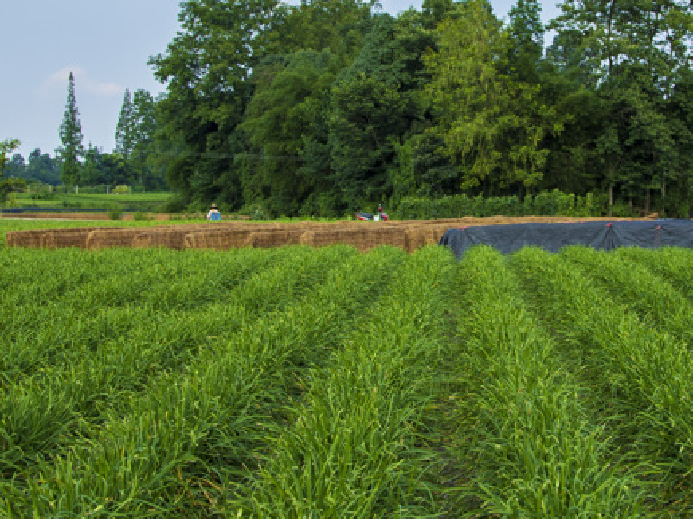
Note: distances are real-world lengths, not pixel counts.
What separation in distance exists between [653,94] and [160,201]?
5120cm

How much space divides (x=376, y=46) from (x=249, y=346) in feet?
119

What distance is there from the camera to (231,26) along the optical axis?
58579 mm

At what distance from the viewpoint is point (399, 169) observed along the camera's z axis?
38634 millimetres

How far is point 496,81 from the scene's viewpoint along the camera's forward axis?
1328 inches

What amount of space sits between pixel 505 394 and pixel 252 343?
101 inches

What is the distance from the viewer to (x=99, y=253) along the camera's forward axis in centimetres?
1941

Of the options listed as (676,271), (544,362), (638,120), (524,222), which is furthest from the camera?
(638,120)

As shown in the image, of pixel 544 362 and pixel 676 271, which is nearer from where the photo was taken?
pixel 544 362

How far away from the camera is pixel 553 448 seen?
13.6ft

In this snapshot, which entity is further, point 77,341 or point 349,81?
point 349,81

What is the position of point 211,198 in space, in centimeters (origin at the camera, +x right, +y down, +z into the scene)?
(-874, -453, 5330)

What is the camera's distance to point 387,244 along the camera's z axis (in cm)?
2306

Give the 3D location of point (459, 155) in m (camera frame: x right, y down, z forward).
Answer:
(5.62, -5.10, 35.43)

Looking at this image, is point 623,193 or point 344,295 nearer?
point 344,295

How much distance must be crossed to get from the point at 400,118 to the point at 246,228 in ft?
57.8

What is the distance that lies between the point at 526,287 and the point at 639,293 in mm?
2584

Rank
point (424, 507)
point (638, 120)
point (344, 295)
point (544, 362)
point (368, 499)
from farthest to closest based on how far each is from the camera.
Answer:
1. point (638, 120)
2. point (344, 295)
3. point (544, 362)
4. point (424, 507)
5. point (368, 499)

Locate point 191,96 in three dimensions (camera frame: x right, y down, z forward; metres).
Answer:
(-10.36, -11.67, 53.60)

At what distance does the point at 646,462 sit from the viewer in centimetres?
456

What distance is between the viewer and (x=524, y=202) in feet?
110

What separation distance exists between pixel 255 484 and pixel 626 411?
302cm

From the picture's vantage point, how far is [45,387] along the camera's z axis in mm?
5964
